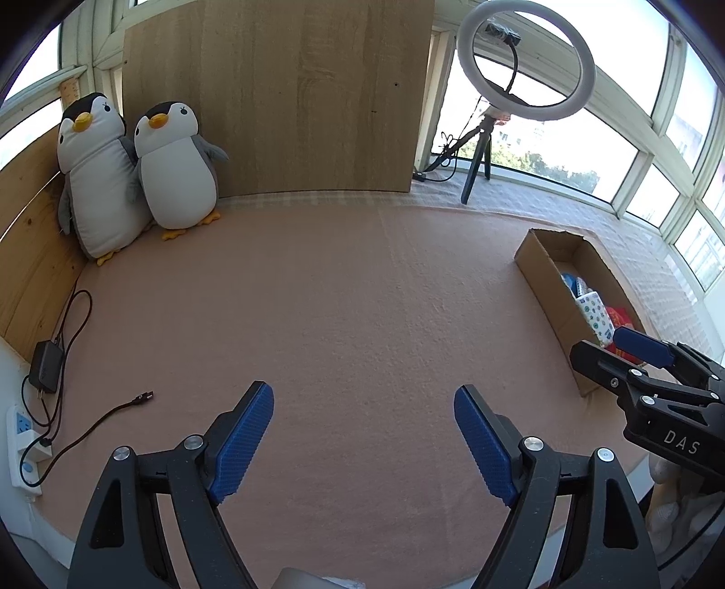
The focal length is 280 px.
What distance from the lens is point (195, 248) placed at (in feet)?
1.153

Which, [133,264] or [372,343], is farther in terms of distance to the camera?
[133,264]

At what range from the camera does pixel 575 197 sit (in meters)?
0.663

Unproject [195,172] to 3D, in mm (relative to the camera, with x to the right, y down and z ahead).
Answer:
(-248, -200, 319)

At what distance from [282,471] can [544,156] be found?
92.9 centimetres

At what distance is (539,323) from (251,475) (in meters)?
0.389

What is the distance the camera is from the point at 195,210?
13.82 inches

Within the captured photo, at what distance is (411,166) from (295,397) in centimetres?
43.0

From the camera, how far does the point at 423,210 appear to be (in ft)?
1.507

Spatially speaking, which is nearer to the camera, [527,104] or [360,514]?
[360,514]

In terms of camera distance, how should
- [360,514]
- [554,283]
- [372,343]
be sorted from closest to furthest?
[360,514]
[372,343]
[554,283]

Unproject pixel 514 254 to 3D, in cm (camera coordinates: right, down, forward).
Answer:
(25.4, -9.3, 41.9)

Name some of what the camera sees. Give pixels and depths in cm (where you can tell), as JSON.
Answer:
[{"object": "box", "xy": [539, 258], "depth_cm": 34.4}, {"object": "white power strip", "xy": [23, 444]}, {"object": "tissue pack", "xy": [595, 315], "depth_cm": 26.6}, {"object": "black adapter", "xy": [45, 367]}]

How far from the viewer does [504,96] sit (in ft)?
1.162

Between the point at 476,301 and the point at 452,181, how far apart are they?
35.2 cm

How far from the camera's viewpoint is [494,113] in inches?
15.53

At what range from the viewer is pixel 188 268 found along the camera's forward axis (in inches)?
12.92

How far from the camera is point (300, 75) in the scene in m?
0.317
